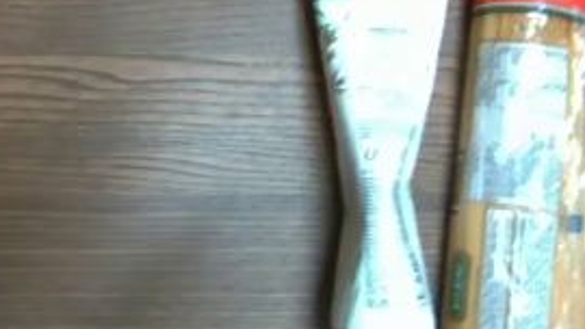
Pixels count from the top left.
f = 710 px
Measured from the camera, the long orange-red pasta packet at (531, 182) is 36 centimeters away.
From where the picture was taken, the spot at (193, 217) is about 36 centimeters away.
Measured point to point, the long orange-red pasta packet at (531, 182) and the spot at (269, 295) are 14 centimeters apart.
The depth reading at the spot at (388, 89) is 34 centimeters.
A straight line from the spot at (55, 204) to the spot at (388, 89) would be 17 centimeters long.
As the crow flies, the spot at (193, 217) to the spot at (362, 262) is 9 centimeters.
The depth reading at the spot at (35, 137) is 34 centimeters.
